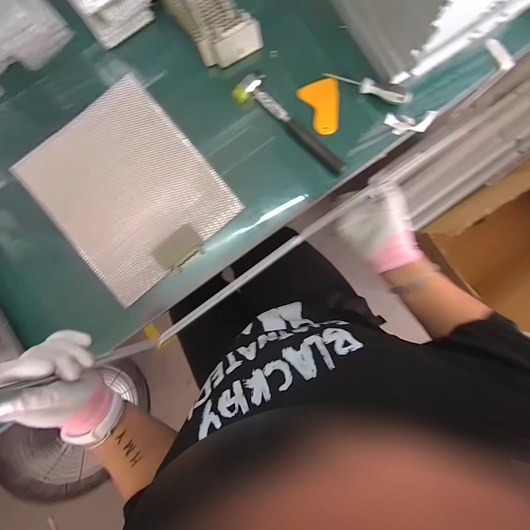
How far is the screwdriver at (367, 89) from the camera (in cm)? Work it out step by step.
Edge pixels: (322, 74), (410, 100)
Actual span across the line of sight ~ 16.6 cm
Span in the image = sqrt((410 - 322)**2 + (100 - 74)**2) = 92 px
Focal length ~ 260 px
Distance = focal length * actual span / span in the image = 260 * 16.6 / 92 = 46.9 cm
